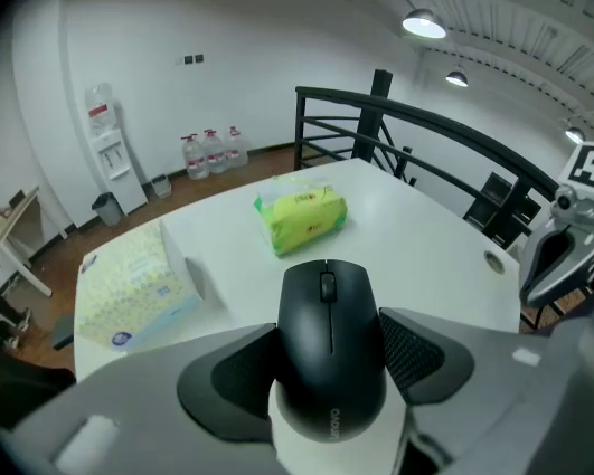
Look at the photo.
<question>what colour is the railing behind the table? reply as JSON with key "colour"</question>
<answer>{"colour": "black"}</answer>
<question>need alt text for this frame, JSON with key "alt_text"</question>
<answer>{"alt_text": "Wide-angle view of gripper jaws around a black computer mouse above a white table with two packs, in a white-walled room with a black railing"}</answer>
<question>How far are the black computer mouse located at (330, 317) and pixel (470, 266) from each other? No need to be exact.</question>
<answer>34 cm</answer>
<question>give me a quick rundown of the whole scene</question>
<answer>A gripper is holding a black Lenovo mouse over a white table, with a bright green-yellow soft pack and a pale patterned pack on the table. Behind it are a black railing, a white wall, a water dispenser and some large water bottles on the floor. Another robot gripper is partly visible at the right edge.</answer>
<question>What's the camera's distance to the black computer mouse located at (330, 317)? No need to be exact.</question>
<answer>9 cm</answer>
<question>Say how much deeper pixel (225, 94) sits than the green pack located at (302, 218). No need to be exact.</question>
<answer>143 cm</answer>
